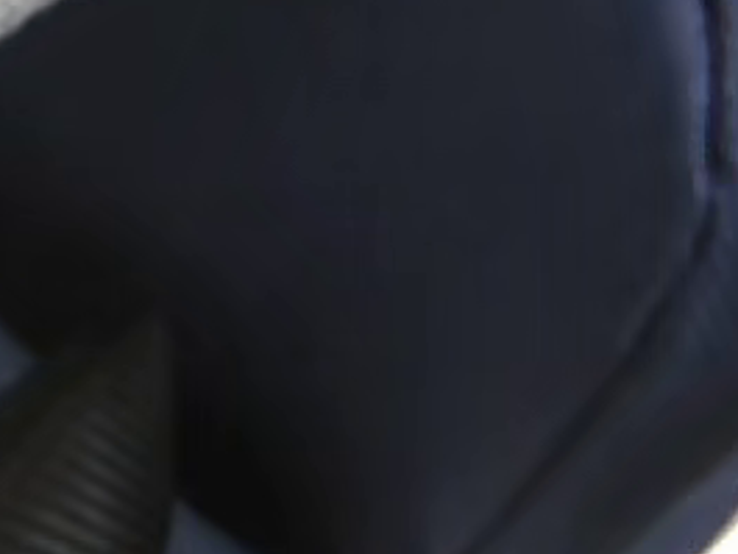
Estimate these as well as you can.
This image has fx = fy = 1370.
Q: Distance of the spot at pixel (419,23) from the lens? A rough figure will do. Answer in a sentence.
A: I'd estimate 4 inches.
Q: Estimate the camera's range to the spot at pixel (193,243). A rough figure will do. Tell me briefly.
A: 5 inches.
Q: Not the pixel distance, the real one: how far is the spot at pixel (538,304) from the spot at pixel (215,123)? A rough figure will do. Tell me briefly.
A: About 1 inch apart.
Q: Tell me the distance from the viewpoint to the spot at pixel (511,391). A rough figure will do. Tell me briefly.
A: Roughly 4 inches.
Q: please estimate depth for the spot at pixel (215,123)
A rough figure will do. Tell me briefly.
A: Roughly 4 inches.
Q: Tell me the distance from the viewpoint to the spot at pixel (435,485). A rough figure will do. Answer in a sentence.
A: The depth is 5 inches.
